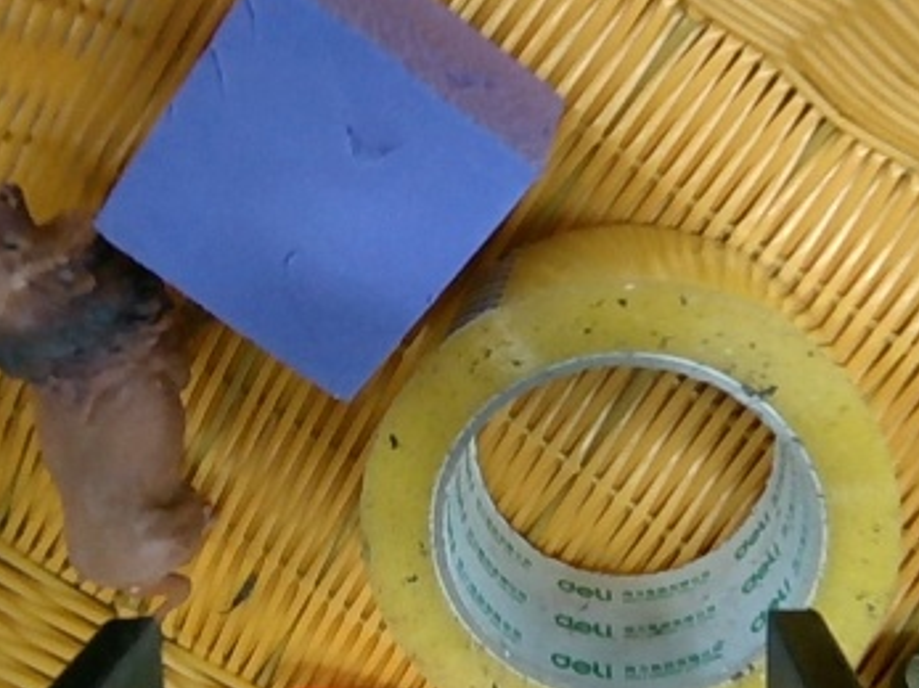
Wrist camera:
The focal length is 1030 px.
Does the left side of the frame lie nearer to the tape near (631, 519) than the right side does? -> no
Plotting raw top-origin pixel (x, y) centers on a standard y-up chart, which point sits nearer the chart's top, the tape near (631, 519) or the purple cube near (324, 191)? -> the tape
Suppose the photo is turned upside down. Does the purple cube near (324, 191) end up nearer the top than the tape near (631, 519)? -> no
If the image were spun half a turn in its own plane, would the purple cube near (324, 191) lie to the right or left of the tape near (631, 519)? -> right
